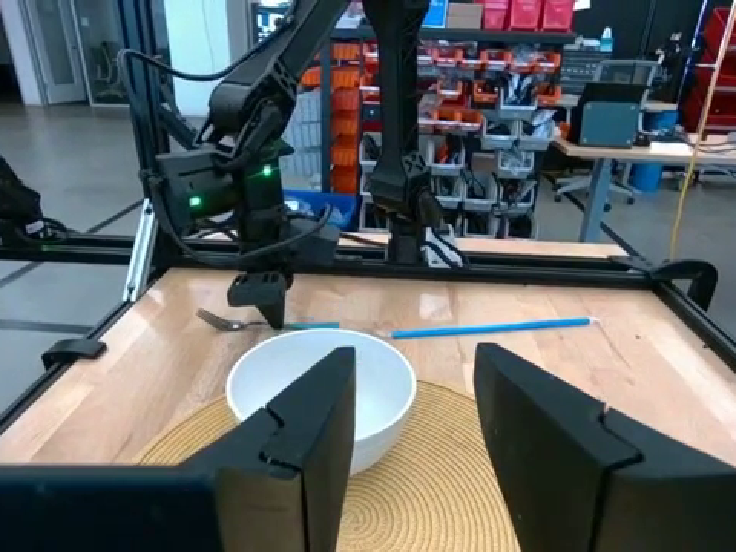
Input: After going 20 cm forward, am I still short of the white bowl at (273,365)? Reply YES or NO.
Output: YES
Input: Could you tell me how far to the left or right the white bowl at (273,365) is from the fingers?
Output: Lining my fingers up with the white bowl at (273,365) takes a sideways move of 9.5 cm left.
